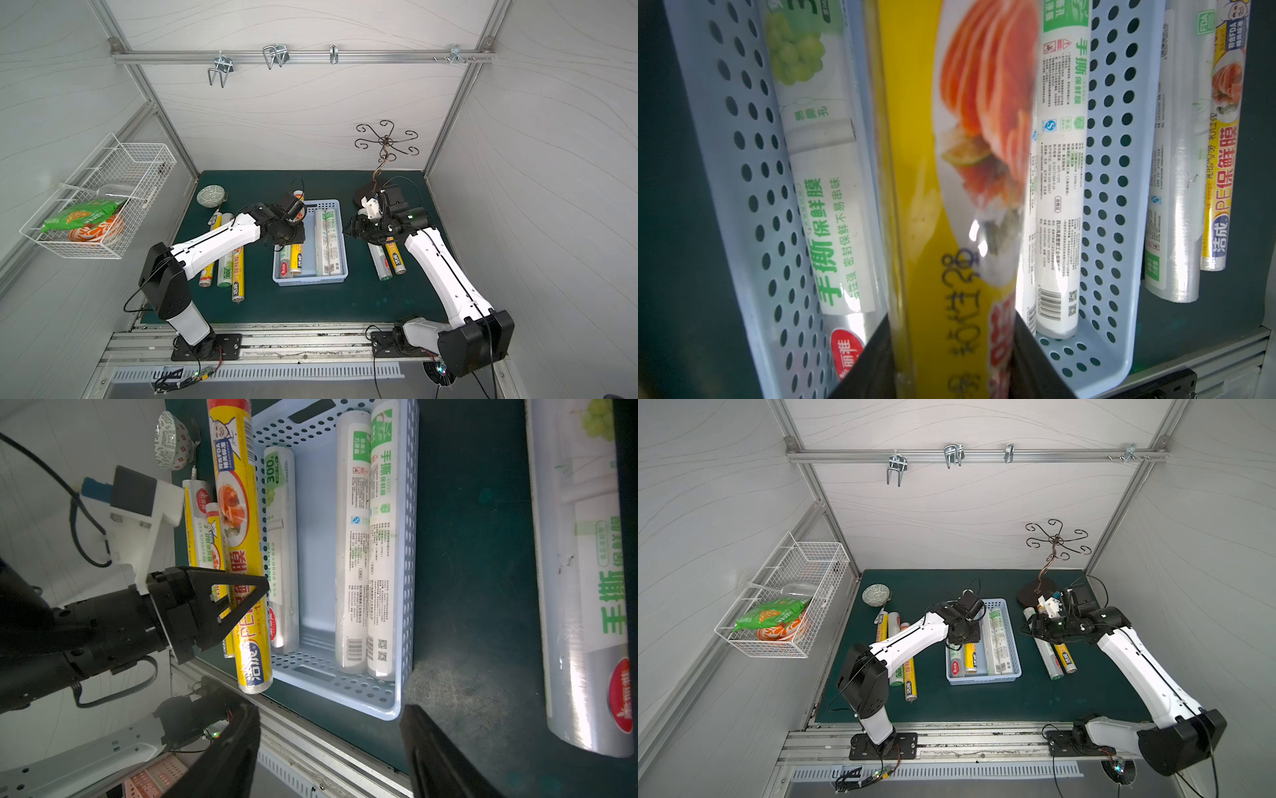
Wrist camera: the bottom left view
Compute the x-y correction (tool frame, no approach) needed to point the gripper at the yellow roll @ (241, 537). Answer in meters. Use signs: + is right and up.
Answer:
(-0.09, 0.04)
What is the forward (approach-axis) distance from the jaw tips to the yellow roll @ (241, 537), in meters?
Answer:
0.16
